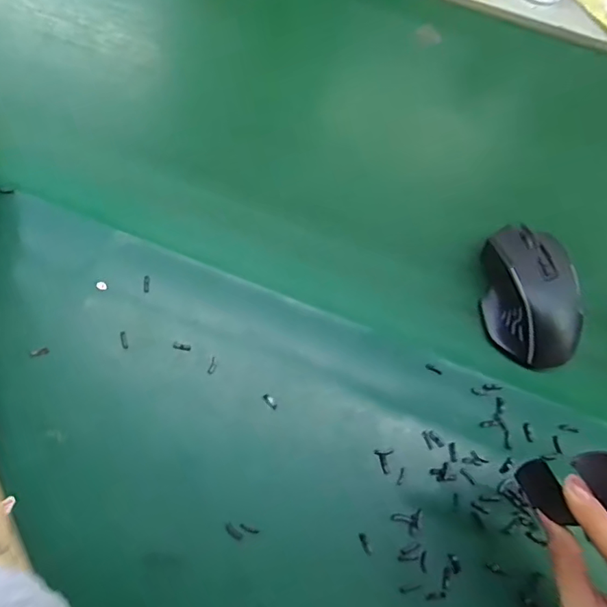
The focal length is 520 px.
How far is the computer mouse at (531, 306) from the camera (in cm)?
42.0
